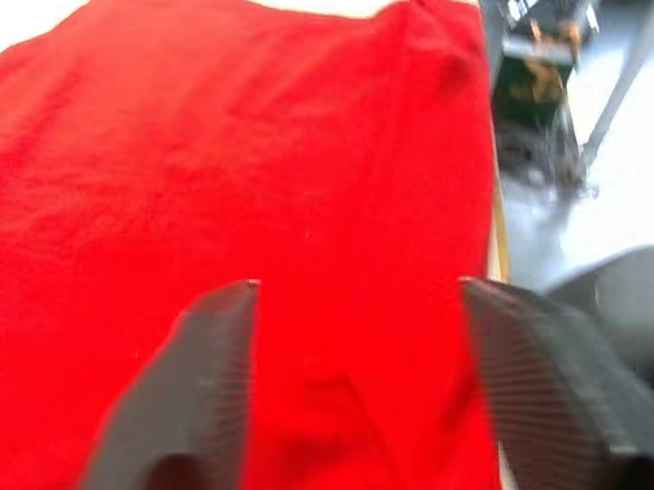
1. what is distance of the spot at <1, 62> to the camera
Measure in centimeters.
30.4 centimeters
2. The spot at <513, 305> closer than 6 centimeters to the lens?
no
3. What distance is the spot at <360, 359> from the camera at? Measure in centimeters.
15.9 centimeters
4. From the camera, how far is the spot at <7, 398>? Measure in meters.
0.151 meters
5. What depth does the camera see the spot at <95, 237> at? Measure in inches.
7.8 inches
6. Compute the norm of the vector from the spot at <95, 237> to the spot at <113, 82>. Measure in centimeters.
12.9 centimeters
